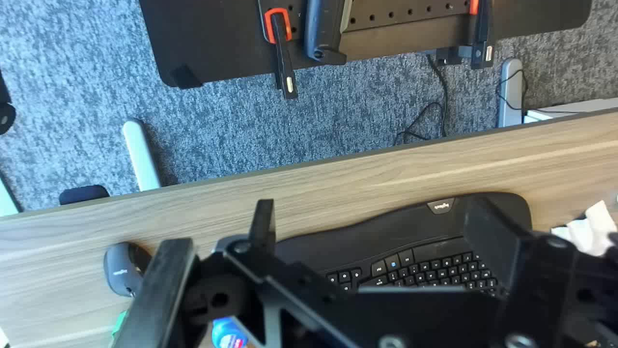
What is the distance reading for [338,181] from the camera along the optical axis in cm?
55.5

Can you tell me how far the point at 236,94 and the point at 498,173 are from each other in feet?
2.840

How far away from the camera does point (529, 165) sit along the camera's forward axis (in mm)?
592

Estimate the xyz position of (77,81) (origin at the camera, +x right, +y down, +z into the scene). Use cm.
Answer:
(-71.9, -28.8, 110.7)

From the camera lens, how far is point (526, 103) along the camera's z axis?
4.573 ft

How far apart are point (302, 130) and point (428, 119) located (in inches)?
18.83

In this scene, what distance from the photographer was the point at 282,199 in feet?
1.815

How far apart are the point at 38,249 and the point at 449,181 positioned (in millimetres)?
643

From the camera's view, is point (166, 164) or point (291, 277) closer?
point (291, 277)

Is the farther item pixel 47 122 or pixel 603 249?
pixel 47 122

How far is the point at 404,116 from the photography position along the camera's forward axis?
1.308m

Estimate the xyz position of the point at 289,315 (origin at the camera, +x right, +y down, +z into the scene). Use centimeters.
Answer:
(-0.5, 3.9, 9.8)

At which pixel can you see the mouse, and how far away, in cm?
(124,269), 52.1 cm

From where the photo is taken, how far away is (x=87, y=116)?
1153mm

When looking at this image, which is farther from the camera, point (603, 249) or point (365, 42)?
point (603, 249)

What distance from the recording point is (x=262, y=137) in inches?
49.69

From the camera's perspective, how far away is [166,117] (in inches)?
46.85

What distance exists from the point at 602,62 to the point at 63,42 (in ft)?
6.238
